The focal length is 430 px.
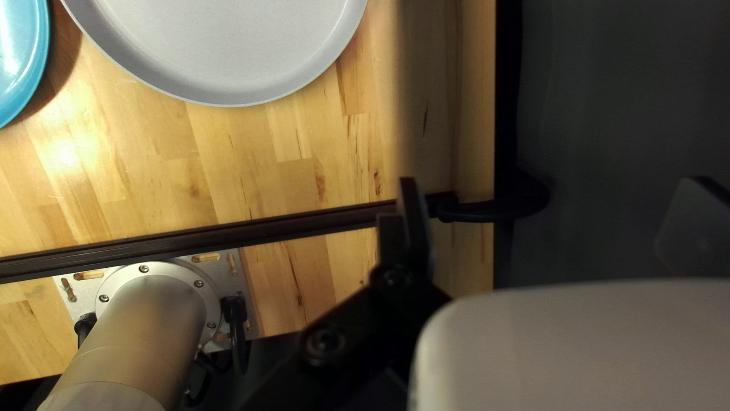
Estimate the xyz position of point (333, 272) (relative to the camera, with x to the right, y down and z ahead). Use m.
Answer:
(-0.035, 0.075, 0.484)

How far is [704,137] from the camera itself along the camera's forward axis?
0.31 m

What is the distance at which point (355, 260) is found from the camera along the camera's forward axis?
480mm

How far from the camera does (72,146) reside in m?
0.40

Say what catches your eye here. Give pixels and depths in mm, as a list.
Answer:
- wood-strip tabletop [141,179]: 416 mm
- flat grey plate [222,32]: 370 mm

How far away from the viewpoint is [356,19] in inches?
14.54

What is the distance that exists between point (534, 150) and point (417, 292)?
1.480 ft

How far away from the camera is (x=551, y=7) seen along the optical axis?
43.3 centimetres

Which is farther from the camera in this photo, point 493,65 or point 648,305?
point 493,65

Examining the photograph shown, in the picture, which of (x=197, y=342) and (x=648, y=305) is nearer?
(x=648, y=305)

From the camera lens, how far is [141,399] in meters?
0.32

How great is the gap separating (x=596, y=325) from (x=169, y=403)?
1.157ft

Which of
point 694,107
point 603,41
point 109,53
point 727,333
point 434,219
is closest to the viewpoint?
point 727,333

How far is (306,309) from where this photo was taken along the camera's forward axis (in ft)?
1.64

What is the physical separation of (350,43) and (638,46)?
0.24 metres

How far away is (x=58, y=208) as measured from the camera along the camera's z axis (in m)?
0.42

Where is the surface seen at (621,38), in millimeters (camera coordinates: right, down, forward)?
(216, -140, 361)

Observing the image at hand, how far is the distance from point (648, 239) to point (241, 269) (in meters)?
0.39
